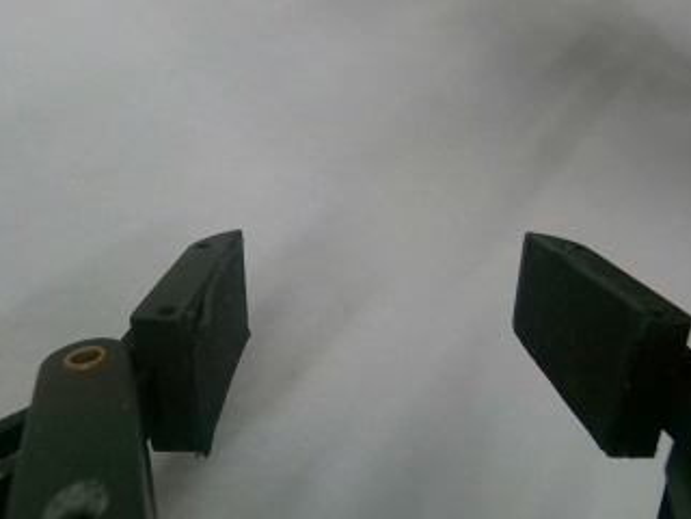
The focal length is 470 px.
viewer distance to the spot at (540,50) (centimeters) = 25.7
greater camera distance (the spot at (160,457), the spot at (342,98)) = spot at (342,98)
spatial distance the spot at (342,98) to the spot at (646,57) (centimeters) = 23.2
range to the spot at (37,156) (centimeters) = 13.1
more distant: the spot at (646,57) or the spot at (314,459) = spot at (646,57)
